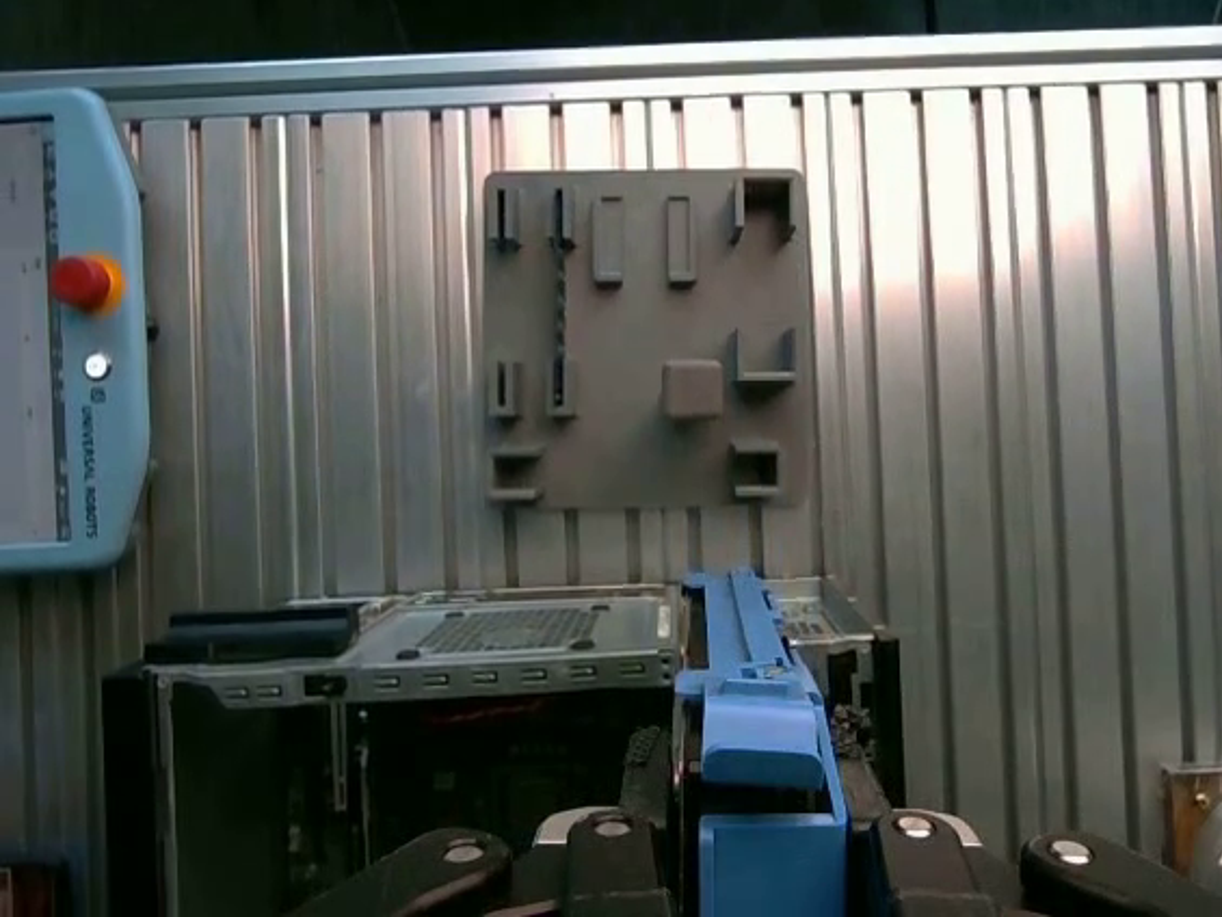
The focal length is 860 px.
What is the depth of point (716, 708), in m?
0.129
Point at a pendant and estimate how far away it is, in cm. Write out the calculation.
Location: (65, 355)
Edge pixels: (75, 89), (75, 569)
Apparent size = 569 - 89 = 480 px
Physical size ~ 29.0 cm
Depth = focal length * physical size / apparent size = 860 * 29.0 / 480 = 52.0 cm
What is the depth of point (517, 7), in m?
1.371
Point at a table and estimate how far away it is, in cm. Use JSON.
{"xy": [1082, 312], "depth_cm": 56.1}
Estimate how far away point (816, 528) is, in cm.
55.4
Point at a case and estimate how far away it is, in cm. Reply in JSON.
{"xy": [414, 636], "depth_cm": 42.9}
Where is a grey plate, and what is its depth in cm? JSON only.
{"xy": [649, 334], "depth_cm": 54.6}
